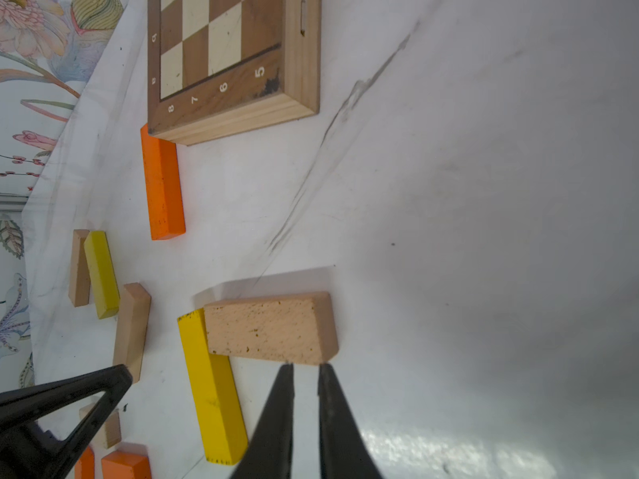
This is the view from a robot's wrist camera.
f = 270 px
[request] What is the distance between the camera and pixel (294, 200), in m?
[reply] 0.144
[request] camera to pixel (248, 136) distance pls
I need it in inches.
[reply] 6.4
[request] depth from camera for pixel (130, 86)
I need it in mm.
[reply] 248
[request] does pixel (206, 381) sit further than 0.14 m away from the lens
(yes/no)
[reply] yes
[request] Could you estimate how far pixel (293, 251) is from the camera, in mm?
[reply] 146
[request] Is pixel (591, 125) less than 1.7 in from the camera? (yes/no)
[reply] no
